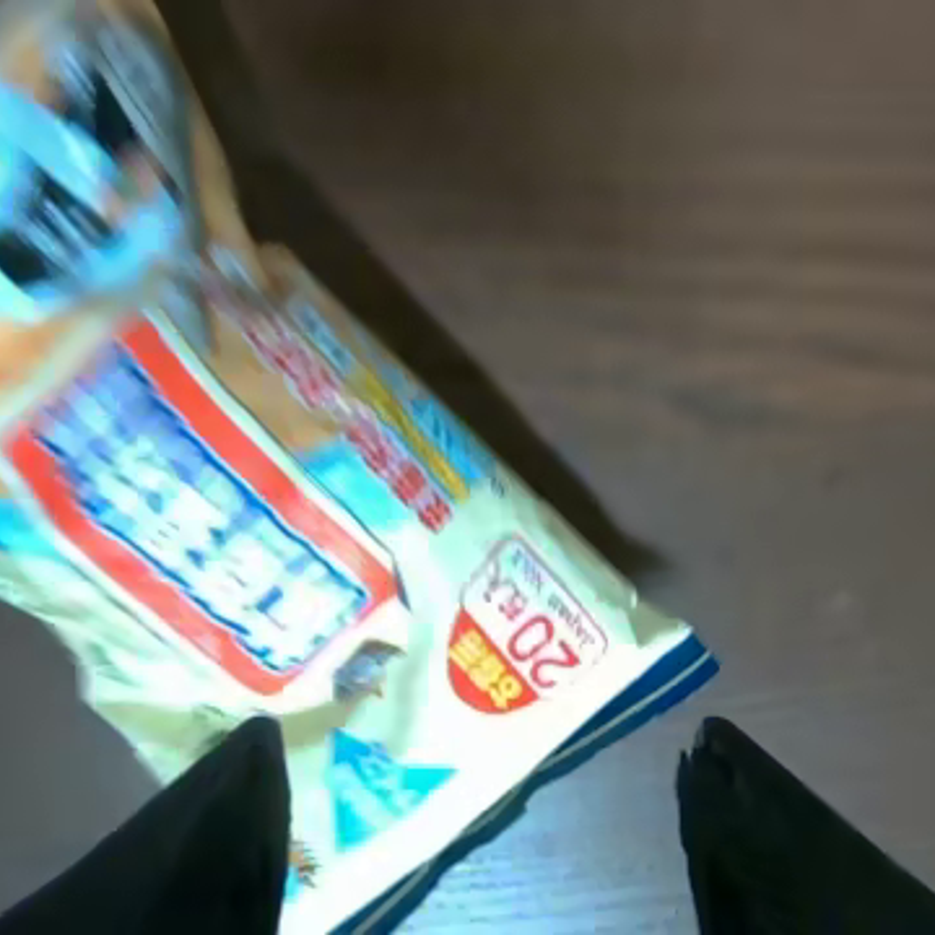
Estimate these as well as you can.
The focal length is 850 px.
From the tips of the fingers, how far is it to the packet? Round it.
12 centimeters
